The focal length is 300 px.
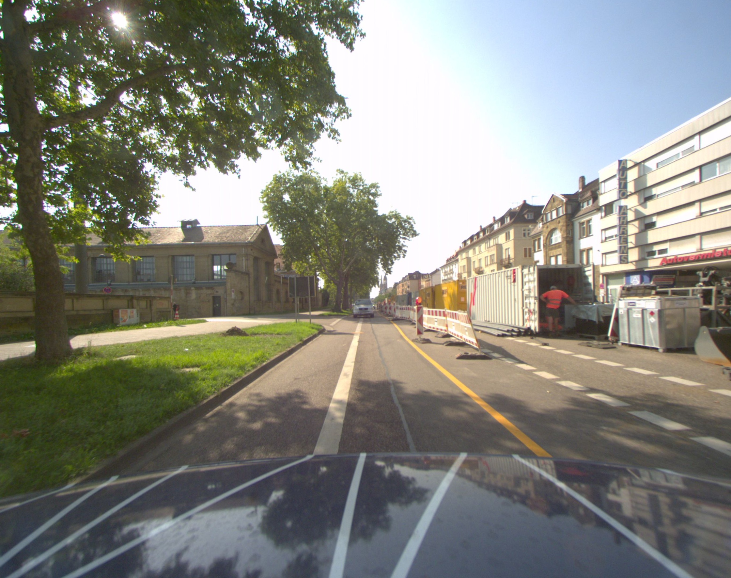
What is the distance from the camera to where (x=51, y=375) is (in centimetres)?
596

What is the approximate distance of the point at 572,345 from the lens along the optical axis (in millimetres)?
9242

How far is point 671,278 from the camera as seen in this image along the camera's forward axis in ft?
96.1

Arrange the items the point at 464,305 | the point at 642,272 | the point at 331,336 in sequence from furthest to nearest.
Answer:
the point at 642,272 → the point at 464,305 → the point at 331,336

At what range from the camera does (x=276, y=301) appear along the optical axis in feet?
140

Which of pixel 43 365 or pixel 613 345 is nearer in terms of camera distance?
pixel 43 365

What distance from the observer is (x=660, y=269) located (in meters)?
28.9

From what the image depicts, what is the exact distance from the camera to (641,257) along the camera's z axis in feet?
99.4

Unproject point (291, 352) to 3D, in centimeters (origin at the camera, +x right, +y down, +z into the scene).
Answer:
(-236, 203, 925)

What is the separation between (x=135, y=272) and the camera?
33584 mm

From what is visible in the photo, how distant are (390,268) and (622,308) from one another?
137 ft

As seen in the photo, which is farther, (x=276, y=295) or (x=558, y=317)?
(x=276, y=295)

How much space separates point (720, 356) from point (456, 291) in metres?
13.7

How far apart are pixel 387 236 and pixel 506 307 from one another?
3259 centimetres

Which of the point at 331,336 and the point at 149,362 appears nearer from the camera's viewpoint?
the point at 149,362

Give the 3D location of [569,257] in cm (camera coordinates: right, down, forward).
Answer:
(2679, -410, 3963)

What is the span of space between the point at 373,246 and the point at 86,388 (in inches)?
1712

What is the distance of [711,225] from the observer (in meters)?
24.2

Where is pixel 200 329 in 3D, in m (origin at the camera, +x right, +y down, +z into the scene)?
(-8.71, 2.12, 15.49)

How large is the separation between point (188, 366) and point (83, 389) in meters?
1.88

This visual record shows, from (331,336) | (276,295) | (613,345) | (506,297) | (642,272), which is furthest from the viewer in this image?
(276,295)

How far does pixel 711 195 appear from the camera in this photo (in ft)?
79.7

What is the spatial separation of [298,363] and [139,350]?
500 centimetres
